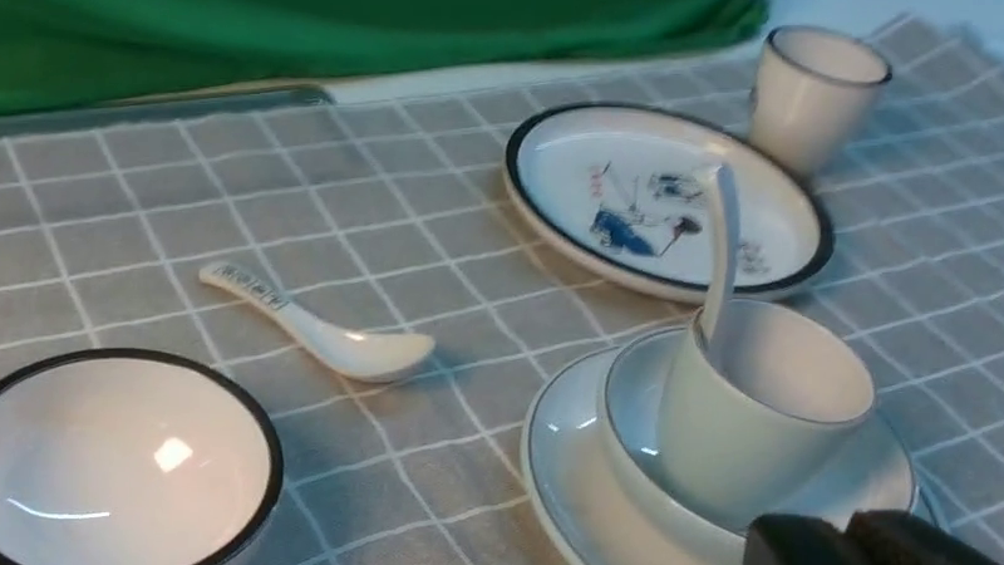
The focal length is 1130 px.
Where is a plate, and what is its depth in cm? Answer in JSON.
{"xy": [605, 160], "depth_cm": 69.9}
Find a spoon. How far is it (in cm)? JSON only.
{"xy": [370, 357], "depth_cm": 50.9}
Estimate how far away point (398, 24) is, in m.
0.73
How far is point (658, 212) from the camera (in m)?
0.66
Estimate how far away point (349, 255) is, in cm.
58.6
